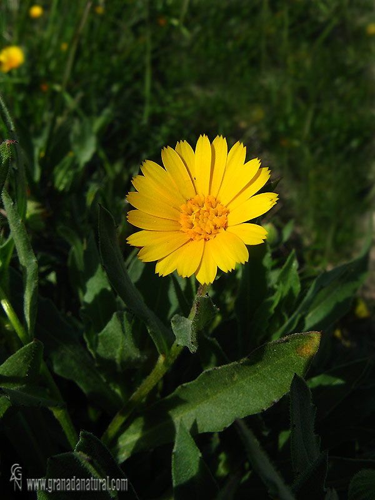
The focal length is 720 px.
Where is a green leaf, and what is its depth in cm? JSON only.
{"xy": [224, 394], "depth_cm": 15.2}
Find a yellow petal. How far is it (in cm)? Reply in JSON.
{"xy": [232, 166], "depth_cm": 14.8}
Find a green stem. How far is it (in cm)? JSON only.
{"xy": [149, 380], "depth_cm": 15.5}
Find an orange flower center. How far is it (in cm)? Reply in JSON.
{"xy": [203, 217], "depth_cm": 14.6}
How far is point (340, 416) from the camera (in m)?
0.183
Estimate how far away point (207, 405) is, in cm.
15.5
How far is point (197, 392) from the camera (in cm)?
15.6
